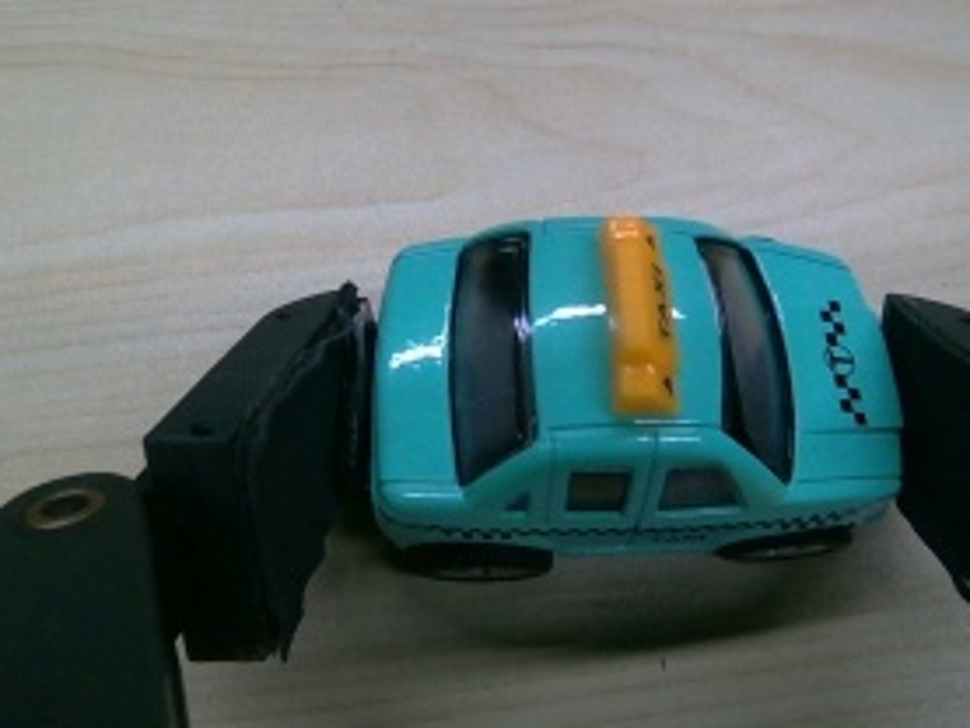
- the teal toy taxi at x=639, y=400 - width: 1.4in
